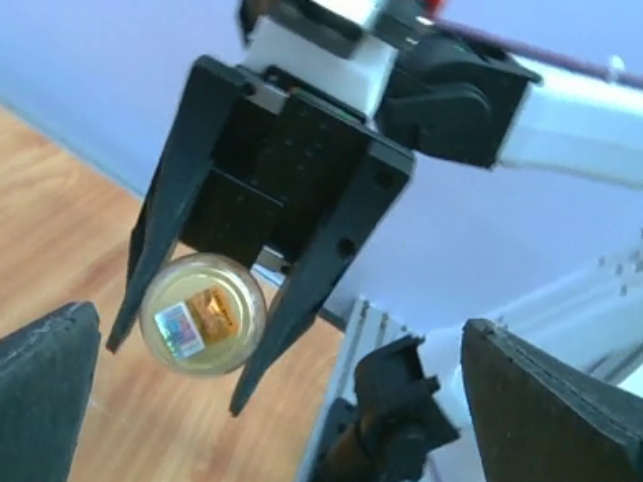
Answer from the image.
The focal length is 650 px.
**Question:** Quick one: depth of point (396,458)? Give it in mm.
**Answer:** 487 millimeters.

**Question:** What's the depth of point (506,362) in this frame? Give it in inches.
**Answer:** 4.7 inches.

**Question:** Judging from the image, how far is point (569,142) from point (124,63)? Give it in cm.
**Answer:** 59.9 centimeters.

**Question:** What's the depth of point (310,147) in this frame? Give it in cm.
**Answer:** 27.4 centimeters.

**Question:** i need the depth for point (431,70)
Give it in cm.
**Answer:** 33.5 centimeters.

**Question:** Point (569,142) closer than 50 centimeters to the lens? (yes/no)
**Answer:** Yes.

